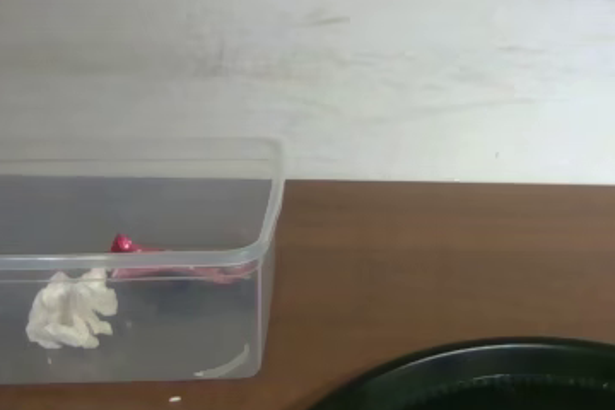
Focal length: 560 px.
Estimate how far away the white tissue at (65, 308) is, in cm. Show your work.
Real size ≈ 4.6 cm
Edges: (31, 308), (117, 308)
Size in the image = 117 - 31 = 86 px
Distance from the camera = focal length · real size / size in the image = 560 · 4.6 / 86 = 30.0 cm
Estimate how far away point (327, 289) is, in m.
0.435
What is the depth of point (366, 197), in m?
0.586
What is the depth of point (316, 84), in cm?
57.6
